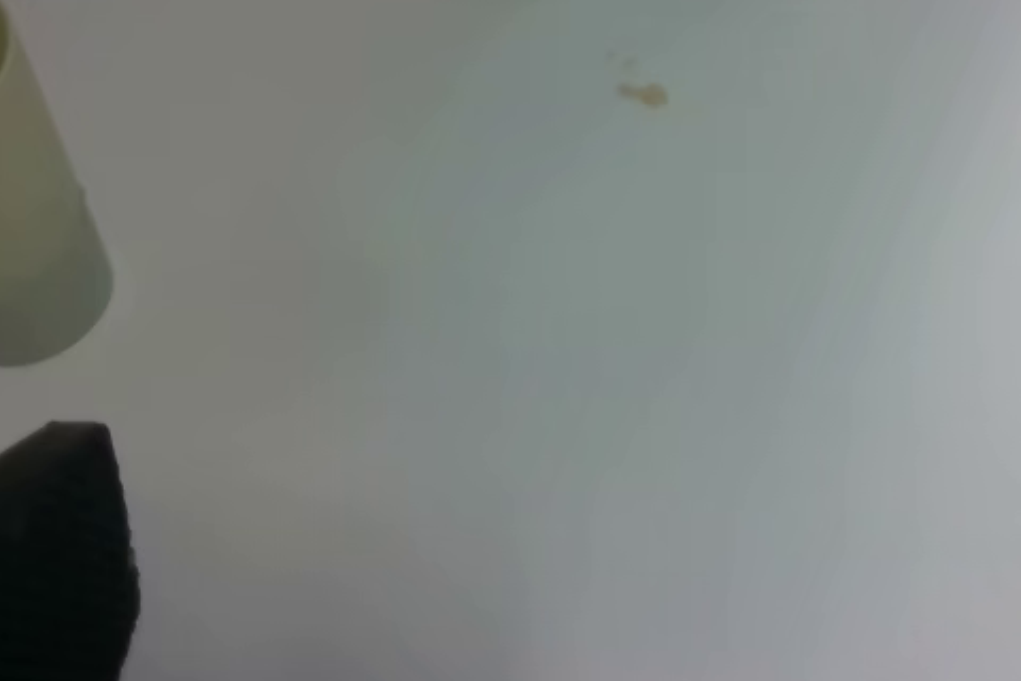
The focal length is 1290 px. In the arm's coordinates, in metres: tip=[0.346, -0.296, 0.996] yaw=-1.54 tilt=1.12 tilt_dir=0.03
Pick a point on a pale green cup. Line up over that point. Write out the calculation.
Pale green cup: at (11, 209)
Where the gripper would land: below the picture
Offset right in the picture ≈ -0.159 m
Offset up in the picture ≈ 0.172 m
Picture right, in the arm's axes = (cos(yaw), sin(yaw)) = (cos(-1.54), sin(-1.54)) = (0.031, -1.000)
Picture up, in the arm's axes = (-sin(yaw), cos(yaw)) = (1.000, 0.031)
Move = offset right * picture right + offset up * picture up = -0.159 * (0.031, -1.000) + 0.172 * (1.000, 0.031) = (0.167, 0.164) m
Goal = tip + move = (0.346, -0.296) + (0.167, 0.164) = (0.513, -0.132) m
Length of the move = sqrt(0.167^2 + 0.164^2) = 0.234 m
Lined up to begin with (within 0.02 m)? 0.234 >= 0.02, so no
